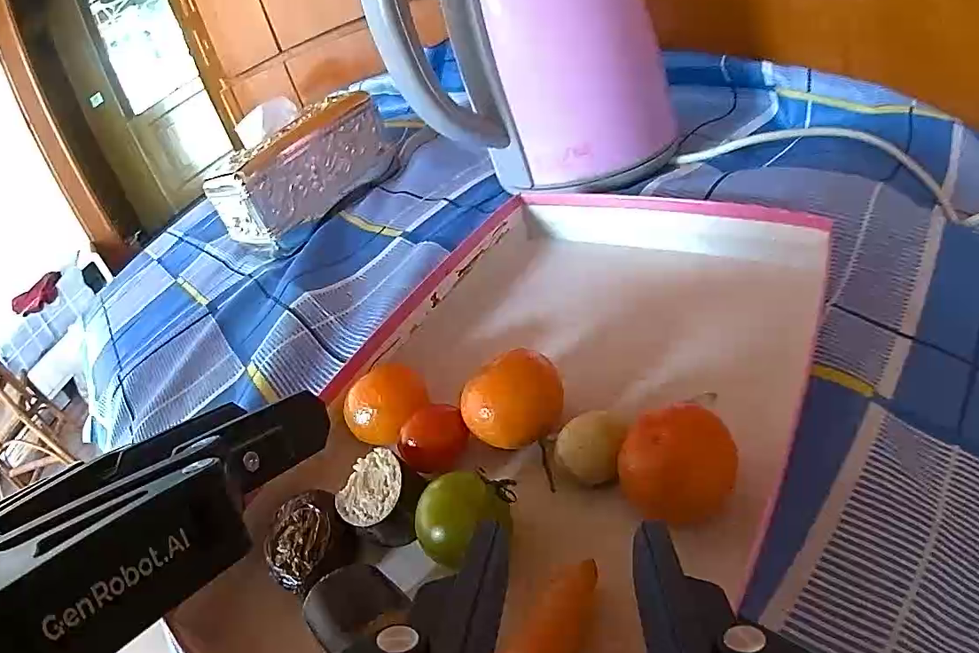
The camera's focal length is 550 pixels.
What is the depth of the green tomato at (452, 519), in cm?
18.5
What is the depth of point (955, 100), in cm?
31.5
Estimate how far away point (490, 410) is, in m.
0.202
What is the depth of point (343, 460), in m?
0.230
